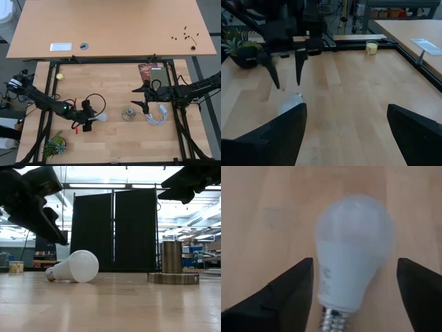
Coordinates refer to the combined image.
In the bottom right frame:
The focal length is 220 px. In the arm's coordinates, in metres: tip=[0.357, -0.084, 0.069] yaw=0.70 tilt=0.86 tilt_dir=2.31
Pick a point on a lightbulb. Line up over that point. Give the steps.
Lightbulb: at (349, 252)
Where the gripper would land: (353, 289)
Error right in the image: about -0.001 m
Error up in the image: about 0.022 m
Image right, in the arm's axes = (cos(yaw), sin(yaw)) = (cos(0.70), sin(0.70)) = (0.765, 0.644)
Image up, in the arm's axes = (-sin(yaw), cos(yaw)) = (-0.644, 0.765)
Move = error right * image right + error up * image up = -0.001 * (0.765, 0.644) + 0.022 * (-0.644, 0.765) = (-0.015, 0.016) m
Goal = tip + move = (0.357, -0.084) + (-0.015, 0.016) = (0.342, -0.068) m
Distance to move = sqrt((-0.015)^2 + 0.016^2) = 0.022 m
Lined up to begin with (within 0.02 m)? 0.022 >= 0.02, so no
